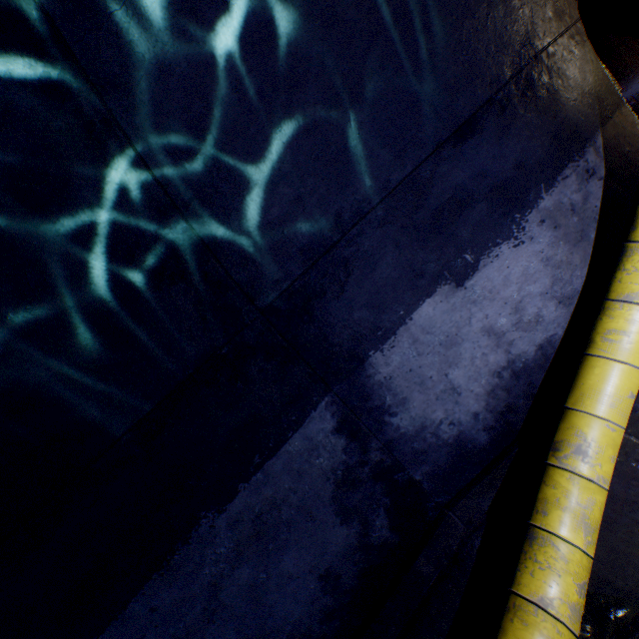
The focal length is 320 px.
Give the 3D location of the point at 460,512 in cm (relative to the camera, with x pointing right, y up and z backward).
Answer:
(130, -178, -295)

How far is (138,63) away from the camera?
1700 millimetres

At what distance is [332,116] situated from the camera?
7.90 ft

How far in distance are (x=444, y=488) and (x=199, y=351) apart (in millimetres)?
2586

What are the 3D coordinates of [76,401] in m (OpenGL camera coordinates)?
(-1.68, -0.57, -2.21)

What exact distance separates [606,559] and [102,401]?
3.80 m

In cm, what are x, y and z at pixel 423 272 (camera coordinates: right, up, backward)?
(95, 43, -290)

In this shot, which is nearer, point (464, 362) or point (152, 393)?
point (152, 393)

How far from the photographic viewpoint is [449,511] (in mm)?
2949

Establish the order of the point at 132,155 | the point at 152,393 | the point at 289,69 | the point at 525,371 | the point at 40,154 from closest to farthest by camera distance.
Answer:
1. the point at 40,154
2. the point at 132,155
3. the point at 289,69
4. the point at 152,393
5. the point at 525,371

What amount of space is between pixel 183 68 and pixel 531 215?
9.49 ft

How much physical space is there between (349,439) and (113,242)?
7.91ft

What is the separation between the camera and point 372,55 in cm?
230

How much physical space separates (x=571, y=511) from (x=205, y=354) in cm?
293

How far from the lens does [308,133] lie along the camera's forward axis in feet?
7.83

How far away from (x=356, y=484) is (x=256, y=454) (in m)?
0.95

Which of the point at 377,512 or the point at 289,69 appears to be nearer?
the point at 289,69

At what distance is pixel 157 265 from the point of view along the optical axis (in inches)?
89.6

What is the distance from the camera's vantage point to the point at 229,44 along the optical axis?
6.16ft

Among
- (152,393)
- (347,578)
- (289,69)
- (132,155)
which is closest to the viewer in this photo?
(132,155)

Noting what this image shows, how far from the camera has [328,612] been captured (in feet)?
8.74

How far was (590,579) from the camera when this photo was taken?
229 cm

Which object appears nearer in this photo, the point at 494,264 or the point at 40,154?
the point at 40,154
